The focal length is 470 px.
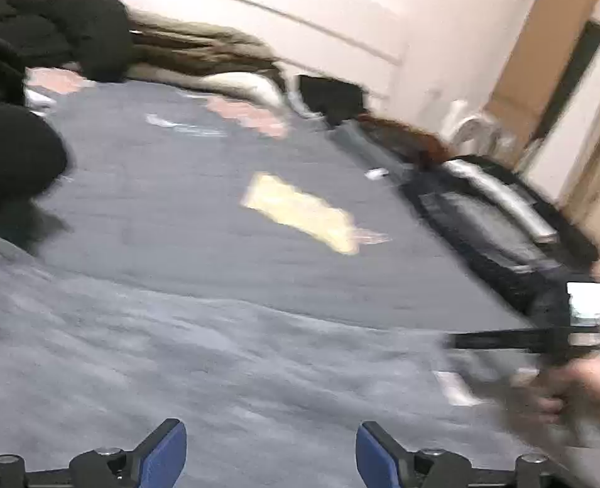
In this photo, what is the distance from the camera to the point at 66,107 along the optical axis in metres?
0.767

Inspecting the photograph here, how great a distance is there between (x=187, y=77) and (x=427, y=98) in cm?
109.8

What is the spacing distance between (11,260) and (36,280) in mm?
29

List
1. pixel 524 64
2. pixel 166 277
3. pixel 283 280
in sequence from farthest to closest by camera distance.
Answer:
pixel 524 64
pixel 283 280
pixel 166 277

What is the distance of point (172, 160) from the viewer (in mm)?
717

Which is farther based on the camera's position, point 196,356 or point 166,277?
point 166,277

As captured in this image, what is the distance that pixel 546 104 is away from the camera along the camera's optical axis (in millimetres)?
1809

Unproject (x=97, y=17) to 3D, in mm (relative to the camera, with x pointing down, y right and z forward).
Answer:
(-596, -495, 1016)

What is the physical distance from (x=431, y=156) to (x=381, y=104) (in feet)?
2.250

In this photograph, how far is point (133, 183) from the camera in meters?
0.593

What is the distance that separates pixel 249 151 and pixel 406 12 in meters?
1.187

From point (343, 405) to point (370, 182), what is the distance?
0.751 metres

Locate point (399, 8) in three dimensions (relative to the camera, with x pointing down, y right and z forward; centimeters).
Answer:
(-92.8, 39.0, 164.4)

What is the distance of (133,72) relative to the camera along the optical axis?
1067 mm

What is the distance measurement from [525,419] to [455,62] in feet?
5.774

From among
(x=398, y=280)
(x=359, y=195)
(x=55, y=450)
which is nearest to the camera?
(x=55, y=450)

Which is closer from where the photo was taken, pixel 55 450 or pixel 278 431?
pixel 55 450

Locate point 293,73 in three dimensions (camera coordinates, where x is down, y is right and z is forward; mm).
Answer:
(-611, -16, 1606)

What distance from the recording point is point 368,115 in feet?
5.164

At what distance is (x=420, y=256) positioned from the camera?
76.4 centimetres

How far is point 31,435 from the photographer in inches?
8.90

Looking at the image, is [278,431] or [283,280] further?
[283,280]

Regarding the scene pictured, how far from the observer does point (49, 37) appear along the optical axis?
3.135 feet
